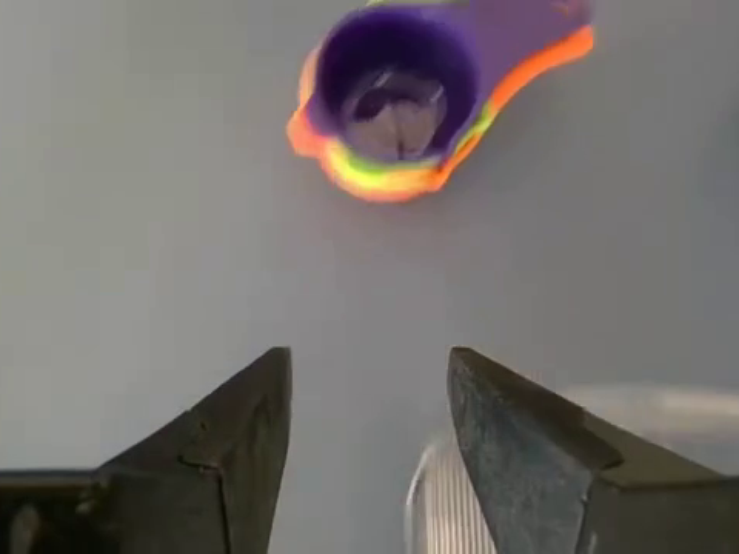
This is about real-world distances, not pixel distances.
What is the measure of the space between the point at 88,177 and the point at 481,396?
256 millimetres

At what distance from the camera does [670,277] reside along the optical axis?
0.882 ft

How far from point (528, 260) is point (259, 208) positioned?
0.144 meters

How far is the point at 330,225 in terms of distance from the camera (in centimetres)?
26.5

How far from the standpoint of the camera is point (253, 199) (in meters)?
0.264

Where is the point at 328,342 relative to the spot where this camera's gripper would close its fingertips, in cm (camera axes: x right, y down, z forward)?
(-2.2, 1.4, 15.0)

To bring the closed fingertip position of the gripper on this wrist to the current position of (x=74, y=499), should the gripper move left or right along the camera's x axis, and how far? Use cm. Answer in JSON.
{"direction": "left", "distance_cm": 2.1}

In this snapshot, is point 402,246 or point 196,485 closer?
point 196,485

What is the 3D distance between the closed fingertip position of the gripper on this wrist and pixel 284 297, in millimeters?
158

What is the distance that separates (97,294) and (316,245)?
0.398ft

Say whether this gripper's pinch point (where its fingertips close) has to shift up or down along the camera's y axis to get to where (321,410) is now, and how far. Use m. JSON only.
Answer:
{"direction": "down", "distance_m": 0.049}

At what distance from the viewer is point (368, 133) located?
253 mm

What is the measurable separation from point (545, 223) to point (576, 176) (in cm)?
3.0

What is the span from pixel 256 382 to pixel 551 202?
0.741ft

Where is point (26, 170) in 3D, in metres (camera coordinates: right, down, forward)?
(-0.191, -0.060, 0.260)

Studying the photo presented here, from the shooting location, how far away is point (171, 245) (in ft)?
0.854

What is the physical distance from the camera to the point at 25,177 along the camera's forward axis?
0.260 meters

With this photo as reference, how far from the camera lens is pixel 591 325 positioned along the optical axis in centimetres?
26.5

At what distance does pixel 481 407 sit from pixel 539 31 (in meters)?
0.184

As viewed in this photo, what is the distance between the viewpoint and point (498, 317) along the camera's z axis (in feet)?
0.866

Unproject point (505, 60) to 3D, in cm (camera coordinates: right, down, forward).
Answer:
(5.6, -9.0, 21.2)

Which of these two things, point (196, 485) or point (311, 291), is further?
point (311, 291)

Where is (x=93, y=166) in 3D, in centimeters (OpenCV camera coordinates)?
(-15.2, -6.1, 26.2)

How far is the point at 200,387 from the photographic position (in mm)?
255
